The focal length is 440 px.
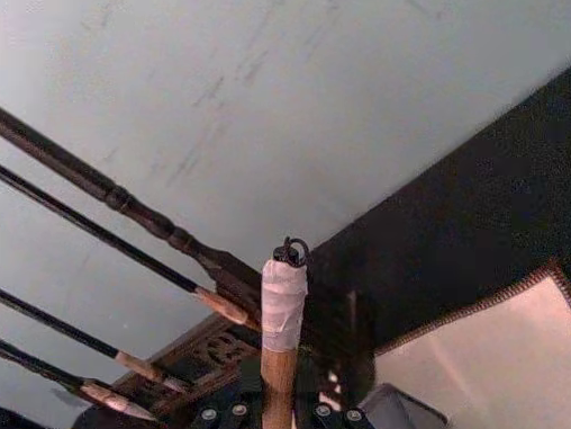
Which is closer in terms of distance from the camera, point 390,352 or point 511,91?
point 390,352

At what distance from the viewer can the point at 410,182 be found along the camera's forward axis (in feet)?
1.290

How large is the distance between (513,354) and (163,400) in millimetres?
297

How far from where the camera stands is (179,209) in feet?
1.495

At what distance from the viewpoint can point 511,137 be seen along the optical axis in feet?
1.071

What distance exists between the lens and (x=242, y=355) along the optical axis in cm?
32.1

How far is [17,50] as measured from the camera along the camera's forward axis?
1.157 feet

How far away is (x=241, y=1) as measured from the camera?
31.6 cm

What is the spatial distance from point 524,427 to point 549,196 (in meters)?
0.136

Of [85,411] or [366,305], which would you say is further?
[85,411]

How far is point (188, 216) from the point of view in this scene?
18.14 inches

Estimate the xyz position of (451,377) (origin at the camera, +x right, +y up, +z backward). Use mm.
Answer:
(93, -92, -252)

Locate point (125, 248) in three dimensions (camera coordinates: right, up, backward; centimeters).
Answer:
(-8.9, -1.9, -24.1)

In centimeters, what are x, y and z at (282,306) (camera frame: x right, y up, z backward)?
(-0.1, -2.8, -13.3)

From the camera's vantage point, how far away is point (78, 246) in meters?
0.511

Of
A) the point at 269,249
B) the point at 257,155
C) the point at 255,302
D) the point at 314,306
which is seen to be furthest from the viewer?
the point at 269,249

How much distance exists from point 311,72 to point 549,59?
16.6cm

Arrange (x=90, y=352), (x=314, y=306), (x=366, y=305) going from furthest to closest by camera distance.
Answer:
(x=90, y=352), (x=366, y=305), (x=314, y=306)

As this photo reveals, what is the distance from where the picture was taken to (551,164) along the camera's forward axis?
0.935 feet

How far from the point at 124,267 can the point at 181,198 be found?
149 mm

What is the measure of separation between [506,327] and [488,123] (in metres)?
0.180

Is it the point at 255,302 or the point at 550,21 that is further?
the point at 550,21

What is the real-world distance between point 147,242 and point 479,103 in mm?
356
